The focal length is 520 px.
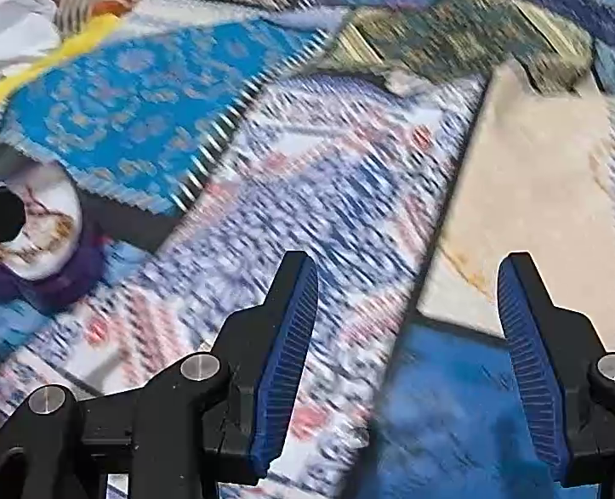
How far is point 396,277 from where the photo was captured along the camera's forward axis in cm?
24.3

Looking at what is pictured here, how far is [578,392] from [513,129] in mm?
264

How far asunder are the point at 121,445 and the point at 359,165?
21.8 cm

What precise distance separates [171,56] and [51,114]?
0.397 ft

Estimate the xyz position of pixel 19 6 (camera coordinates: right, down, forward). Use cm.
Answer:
(-62.1, -45.3, 88.8)

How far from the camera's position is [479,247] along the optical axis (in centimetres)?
25.3

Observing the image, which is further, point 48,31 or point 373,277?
point 48,31

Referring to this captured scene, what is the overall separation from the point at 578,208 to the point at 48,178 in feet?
1.098

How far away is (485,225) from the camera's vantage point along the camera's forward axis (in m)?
0.262

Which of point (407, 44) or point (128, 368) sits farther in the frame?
point (407, 44)

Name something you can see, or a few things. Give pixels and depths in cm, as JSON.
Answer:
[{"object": "plate", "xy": [48, 225], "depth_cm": 30.3}]

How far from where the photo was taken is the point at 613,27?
0.460 metres

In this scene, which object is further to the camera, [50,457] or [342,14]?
[342,14]

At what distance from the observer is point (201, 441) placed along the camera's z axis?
0.074 meters

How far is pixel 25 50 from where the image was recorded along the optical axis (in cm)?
77.4

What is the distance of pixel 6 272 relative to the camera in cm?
27.4

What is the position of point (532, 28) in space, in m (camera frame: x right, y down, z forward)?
(0.209, -0.205, 0.430)

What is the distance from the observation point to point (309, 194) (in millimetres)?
264
